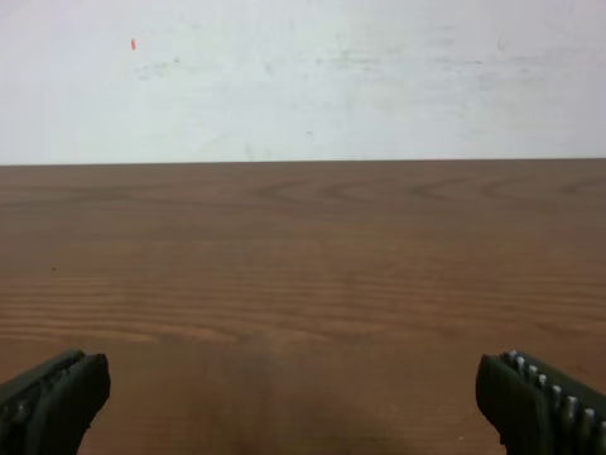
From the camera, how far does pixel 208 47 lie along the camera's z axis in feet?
1.755

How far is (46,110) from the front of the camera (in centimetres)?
57.3

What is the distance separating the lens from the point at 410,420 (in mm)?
264

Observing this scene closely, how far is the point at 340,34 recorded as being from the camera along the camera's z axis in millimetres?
531

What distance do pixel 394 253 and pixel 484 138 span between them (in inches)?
11.76

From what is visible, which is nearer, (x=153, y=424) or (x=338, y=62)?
(x=153, y=424)

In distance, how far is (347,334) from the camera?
32.6 cm

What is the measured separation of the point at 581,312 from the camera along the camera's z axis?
34.6 cm

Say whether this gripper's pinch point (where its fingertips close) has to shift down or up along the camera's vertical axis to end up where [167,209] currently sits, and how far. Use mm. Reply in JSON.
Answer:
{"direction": "up", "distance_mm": 56}

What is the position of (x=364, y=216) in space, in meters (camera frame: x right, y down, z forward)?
(0.071, -0.013, 0.483)

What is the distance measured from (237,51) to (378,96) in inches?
7.86

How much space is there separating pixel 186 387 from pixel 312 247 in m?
0.195

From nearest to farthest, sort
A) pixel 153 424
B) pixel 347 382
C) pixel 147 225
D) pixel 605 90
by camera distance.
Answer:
pixel 153 424
pixel 347 382
pixel 147 225
pixel 605 90

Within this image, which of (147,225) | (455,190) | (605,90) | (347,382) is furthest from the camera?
(605,90)

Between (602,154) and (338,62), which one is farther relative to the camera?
(602,154)

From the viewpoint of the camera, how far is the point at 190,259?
0.411 m

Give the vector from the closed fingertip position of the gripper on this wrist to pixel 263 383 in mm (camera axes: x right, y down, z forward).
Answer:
(-26, 76, 193)

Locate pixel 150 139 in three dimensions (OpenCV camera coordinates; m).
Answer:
(-0.224, -0.129, 0.597)

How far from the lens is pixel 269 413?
268 millimetres

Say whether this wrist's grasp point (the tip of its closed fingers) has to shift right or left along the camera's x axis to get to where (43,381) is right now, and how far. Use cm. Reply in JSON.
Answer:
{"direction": "left", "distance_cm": 4.5}

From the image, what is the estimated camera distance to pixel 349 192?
533 mm

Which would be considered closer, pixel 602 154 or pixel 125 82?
pixel 125 82

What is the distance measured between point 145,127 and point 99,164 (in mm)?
98

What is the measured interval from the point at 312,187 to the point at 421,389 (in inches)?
12.42

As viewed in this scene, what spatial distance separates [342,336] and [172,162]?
413mm

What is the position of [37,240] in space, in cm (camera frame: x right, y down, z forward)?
(-29.1, 1.4, 44.0)

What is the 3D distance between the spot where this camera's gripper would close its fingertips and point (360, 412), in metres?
0.198
